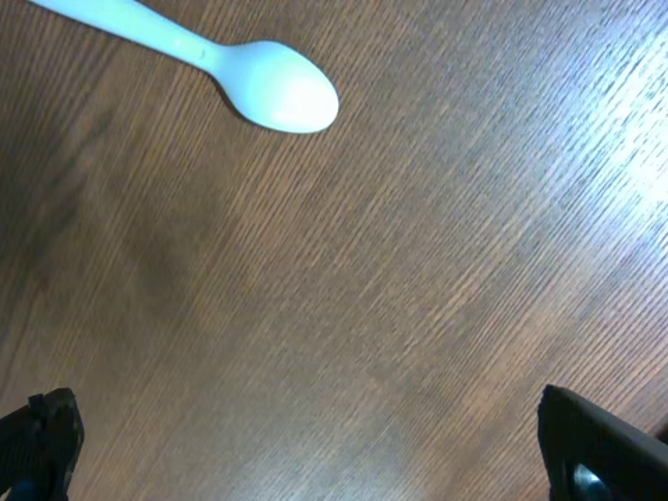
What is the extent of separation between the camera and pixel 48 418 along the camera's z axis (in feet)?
0.261

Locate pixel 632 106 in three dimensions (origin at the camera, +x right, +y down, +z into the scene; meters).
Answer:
(0.122, -0.059, 0.194)

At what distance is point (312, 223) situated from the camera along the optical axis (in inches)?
8.41

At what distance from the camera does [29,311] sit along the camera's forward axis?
234 mm

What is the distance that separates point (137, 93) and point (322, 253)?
0.113 m

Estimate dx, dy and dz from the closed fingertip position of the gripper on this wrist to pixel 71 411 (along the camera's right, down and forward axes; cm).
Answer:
(-4.6, -0.2, -0.6)

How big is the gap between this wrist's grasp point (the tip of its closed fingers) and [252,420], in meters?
0.168

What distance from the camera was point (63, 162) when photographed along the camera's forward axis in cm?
20.9

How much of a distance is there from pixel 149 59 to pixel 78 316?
139 millimetres

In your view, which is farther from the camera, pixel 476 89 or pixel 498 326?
pixel 498 326

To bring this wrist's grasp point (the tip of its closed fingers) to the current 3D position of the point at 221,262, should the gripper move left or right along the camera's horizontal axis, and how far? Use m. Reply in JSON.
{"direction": "left", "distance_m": 0.048}

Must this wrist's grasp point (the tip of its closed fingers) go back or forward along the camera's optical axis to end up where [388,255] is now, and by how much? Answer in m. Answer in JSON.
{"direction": "forward", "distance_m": 0.122}

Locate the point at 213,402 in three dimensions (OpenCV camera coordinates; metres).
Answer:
(-0.067, 0.084, 0.245)

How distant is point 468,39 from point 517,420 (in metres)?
0.185

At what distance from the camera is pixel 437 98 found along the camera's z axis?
0.195 m

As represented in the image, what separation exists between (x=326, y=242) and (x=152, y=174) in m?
0.089

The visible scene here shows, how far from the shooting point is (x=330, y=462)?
0.829 feet

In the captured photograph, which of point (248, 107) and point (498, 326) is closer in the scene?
point (248, 107)

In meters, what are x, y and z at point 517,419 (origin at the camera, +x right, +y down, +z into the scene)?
(0.093, 0.087, 0.239)

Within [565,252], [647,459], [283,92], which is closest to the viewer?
[647,459]

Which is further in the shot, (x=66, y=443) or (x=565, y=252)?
(x=565, y=252)

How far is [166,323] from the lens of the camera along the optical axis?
0.762 feet

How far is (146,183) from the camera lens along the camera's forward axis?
0.211m

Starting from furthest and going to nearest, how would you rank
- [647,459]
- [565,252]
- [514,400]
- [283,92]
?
[514,400]
[565,252]
[283,92]
[647,459]

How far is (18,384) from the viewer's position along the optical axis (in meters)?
0.248

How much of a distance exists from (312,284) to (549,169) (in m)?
0.118

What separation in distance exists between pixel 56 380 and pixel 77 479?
71 millimetres
